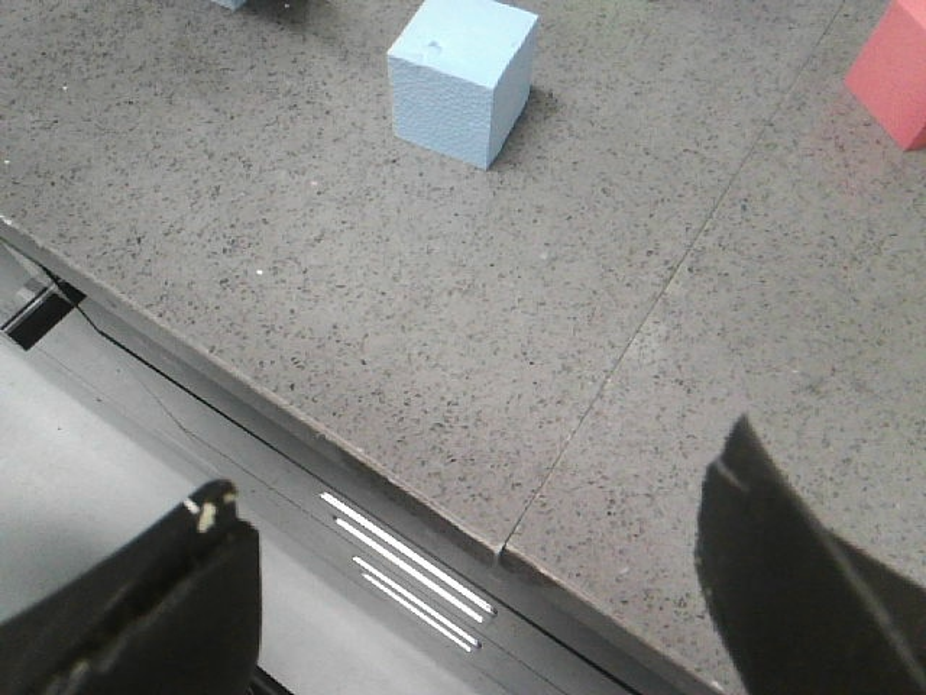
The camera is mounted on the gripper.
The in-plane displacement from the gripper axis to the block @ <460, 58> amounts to 0.4 centimetres left and 7.3 centimetres up.
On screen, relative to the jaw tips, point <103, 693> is lower.
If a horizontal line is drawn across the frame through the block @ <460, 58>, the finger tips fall below it.
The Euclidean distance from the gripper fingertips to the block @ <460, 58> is 29.5 centimetres.
